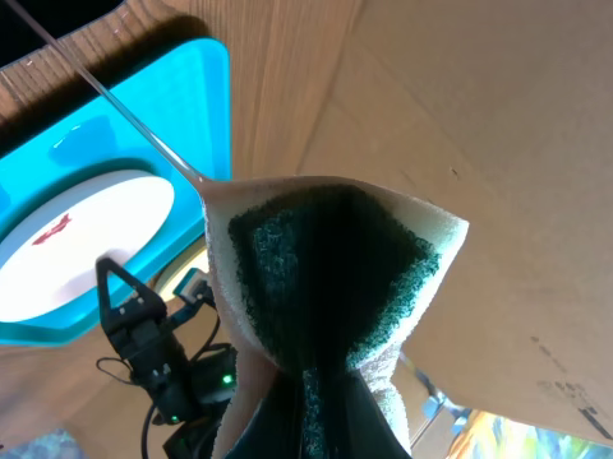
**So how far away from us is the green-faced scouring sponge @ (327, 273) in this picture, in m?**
0.085 m

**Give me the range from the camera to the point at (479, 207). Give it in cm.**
55.9 cm

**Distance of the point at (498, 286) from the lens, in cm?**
64.3 cm

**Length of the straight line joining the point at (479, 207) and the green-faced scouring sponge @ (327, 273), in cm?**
53.0 cm

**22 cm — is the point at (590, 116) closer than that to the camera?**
no

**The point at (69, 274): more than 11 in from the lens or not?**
yes

